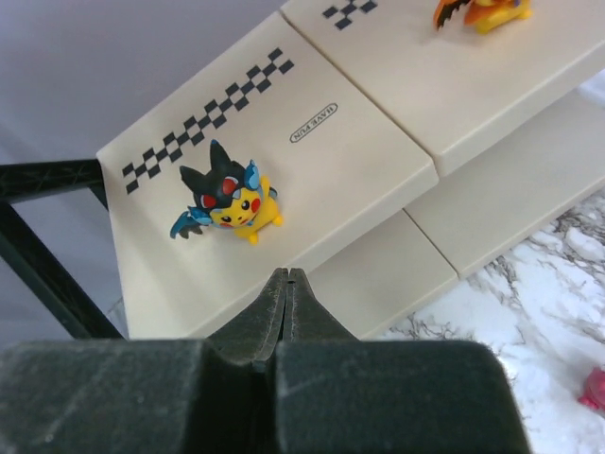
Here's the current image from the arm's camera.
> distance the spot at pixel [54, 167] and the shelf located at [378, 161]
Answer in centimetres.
~26.5 cm
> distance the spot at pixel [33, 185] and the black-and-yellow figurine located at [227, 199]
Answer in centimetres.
~17.6 cm
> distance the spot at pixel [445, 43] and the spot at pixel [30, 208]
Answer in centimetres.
~46.7 cm
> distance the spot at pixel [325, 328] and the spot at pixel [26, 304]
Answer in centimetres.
~56.4 cm
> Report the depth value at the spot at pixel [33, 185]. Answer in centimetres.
~27.1 cm
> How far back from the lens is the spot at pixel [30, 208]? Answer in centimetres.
~43.1 cm
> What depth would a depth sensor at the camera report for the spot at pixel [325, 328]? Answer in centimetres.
~8.6 cm
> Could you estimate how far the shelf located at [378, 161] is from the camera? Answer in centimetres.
~22.9 cm
